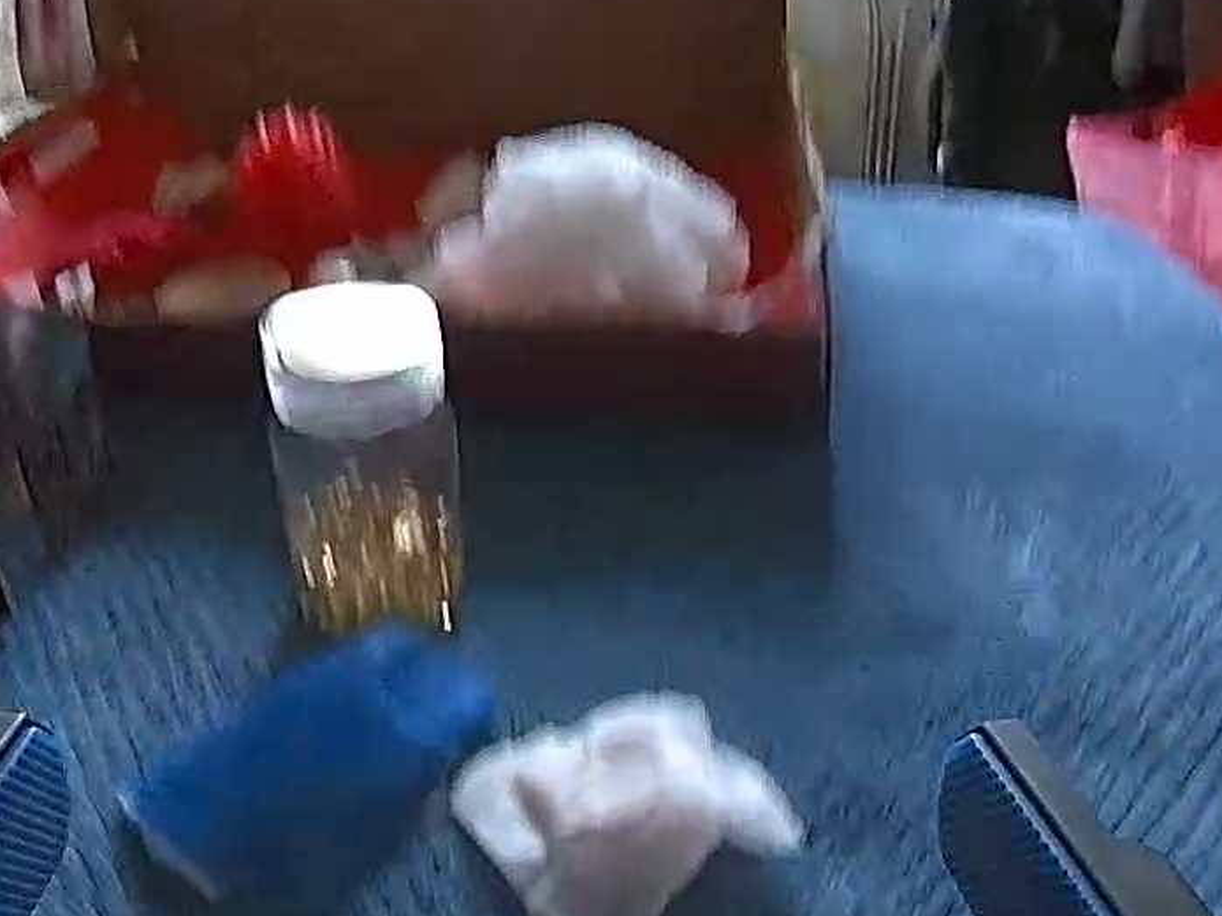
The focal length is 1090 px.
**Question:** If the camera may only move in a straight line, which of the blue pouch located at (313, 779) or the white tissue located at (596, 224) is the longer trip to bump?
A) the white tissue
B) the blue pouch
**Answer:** A) the white tissue

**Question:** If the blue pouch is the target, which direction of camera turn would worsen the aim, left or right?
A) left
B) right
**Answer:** B) right

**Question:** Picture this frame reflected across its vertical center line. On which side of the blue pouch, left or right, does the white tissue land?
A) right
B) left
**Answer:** B) left

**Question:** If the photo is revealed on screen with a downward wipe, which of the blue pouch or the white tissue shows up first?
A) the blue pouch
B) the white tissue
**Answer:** B) the white tissue

